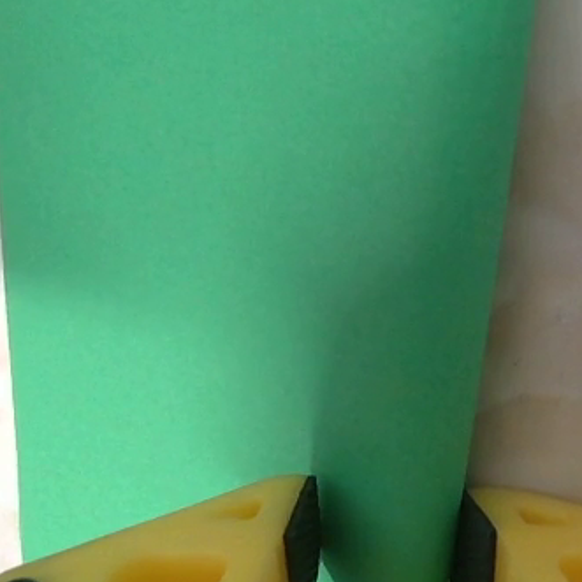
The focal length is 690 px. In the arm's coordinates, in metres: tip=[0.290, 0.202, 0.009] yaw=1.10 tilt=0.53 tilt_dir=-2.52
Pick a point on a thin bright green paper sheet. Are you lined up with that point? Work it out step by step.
Thin bright green paper sheet: pixel (259, 20)
Spot straight below the gripper: (395, 507)
Error right in the picture ≈ -0.017 m
Error up in the picture ≈ 0.063 m
Picture right, in the arm's axes = (cos(yaw), sin(yaw)) = (cos(1.10), sin(1.10)) = (0.454, 0.891)
Picture up, in the arm's axes = (-sin(yaw), cos(yaw)) = (-0.891, 0.454)
Move = error right * picture right + error up * picture up = -0.017 * (0.454, 0.891) + 0.063 * (-0.891, 0.454) = (-0.064, 0.013) m
Goal = tip + move = (0.290, 0.202) + (-0.064, 0.013) = (0.226, 0.215) m
Length of the move = sqrt((-0.064)^2 + 0.013^2) = 0.065 m
Lined up (within 0.02 m)? 0.065 >= 0.02, so no
